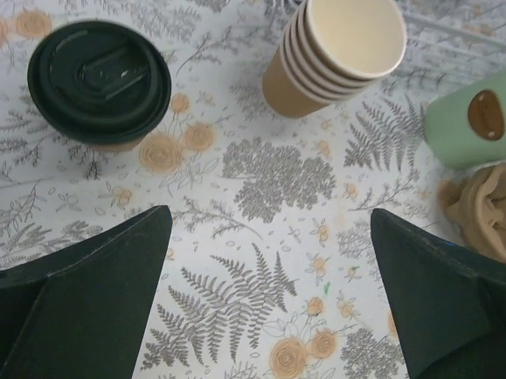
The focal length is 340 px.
Question: If you faced the camera, which of your ears, left or right, would be farther from the black lid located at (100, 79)?
Answer: left

Question: If we want the paper cup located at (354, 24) and the black lid less likely to touch, which way should the black lid be nudged sideways in the picture, right or left?
Answer: left

Question: Suppose another picture is butted against this photo's right edge. Is the paper cup nearer that shared border than the opposite edge?
Answer: yes

